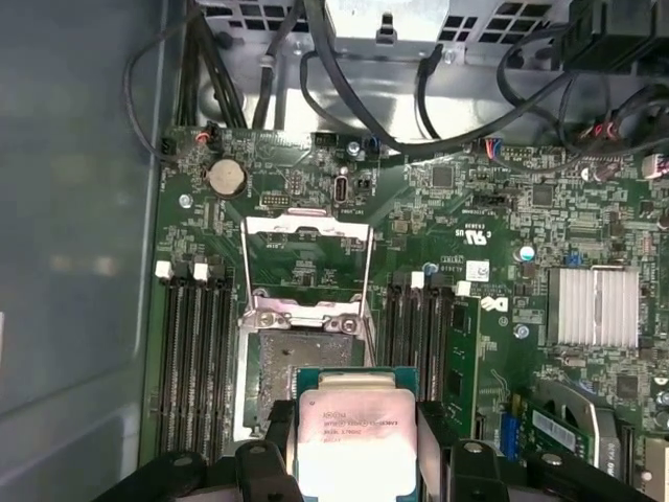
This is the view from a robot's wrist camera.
closer: point 226,295 or point 383,414	Point 383,414.
point 415,41 distance from lens	0.159 metres.
camera depth of the cpu cover at 304,220	0.232 metres.
point 597,401 z distance from camera	0.172 metres.
